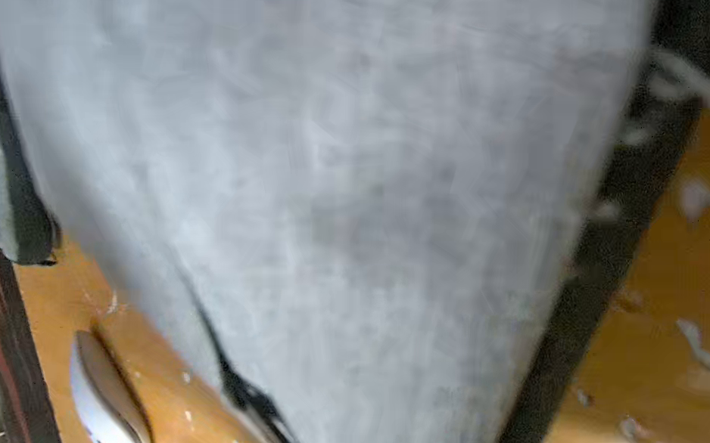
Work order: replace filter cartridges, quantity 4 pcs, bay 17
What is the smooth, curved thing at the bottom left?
A white rounded object, unclear what

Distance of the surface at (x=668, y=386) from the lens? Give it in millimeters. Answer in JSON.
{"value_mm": 86}

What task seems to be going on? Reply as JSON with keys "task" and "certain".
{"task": "unclear; a large grey object is close to the camera over a surface with scattered bits", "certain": false}

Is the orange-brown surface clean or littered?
It is littered with small pale bits.

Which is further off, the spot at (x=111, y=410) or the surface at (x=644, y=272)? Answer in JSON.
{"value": "spot at (x=111, y=410)"}

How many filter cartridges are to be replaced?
4 pcs

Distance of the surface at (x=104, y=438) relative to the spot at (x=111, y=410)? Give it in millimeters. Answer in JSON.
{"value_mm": 19}

